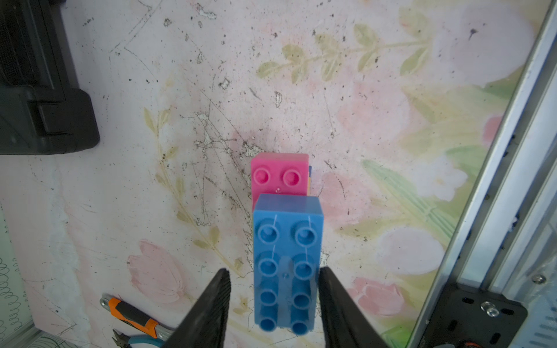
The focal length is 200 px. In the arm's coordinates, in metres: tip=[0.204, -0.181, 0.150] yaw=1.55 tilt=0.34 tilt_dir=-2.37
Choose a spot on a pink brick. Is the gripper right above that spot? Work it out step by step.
Pink brick: at (280, 176)
Going straight down, the gripper lands at: (274, 279)
Offset right in the image ≈ -0.002 m
Offset up in the image ≈ 0.044 m
Image right, in the arm's axes = (cos(yaw), sin(yaw)) = (cos(1.55), sin(1.55)) = (0.021, 1.000)
Image up, in the arm's axes = (-sin(yaw), cos(yaw)) = (-1.000, 0.021)
Move = offset right · image right + offset up · image up = -0.002 · (0.021, 1.000) + 0.044 · (-1.000, 0.021) = (-0.044, -0.001) m
New position = tip + move = (0.204, -0.181) + (-0.044, -0.001) = (0.160, -0.182) m
Length of the move = √((-0.044)² + (-0.001)²) = 0.044 m
Lined up (within 0.02 m)? 0.044 ≥ 0.02, so no
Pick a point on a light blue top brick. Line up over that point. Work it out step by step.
Light blue top brick: at (288, 265)
Going straight down, the gripper lands at: (274, 279)
Offset right in the image ≈ 0.007 m
Offset up in the image ≈ 0.009 m
Image right, in the arm's axes = (cos(yaw), sin(yaw)) = (cos(1.55), sin(1.55)) = (0.021, 1.000)
Image up, in the arm's axes = (-sin(yaw), cos(yaw)) = (-1.000, 0.021)
Move = offset right · image right + offset up · image up = 0.007 · (0.021, 1.000) + 0.009 · (-1.000, 0.021) = (-0.009, 0.007) m
New position = tip + move = (0.204, -0.181) + (-0.009, 0.007) = (0.195, -0.174) m
Length of the move = √((-0.009)² + 0.007²) = 0.011 m
Lined up before moving (within 0.02 m)? 0.011 < 0.02, so yes
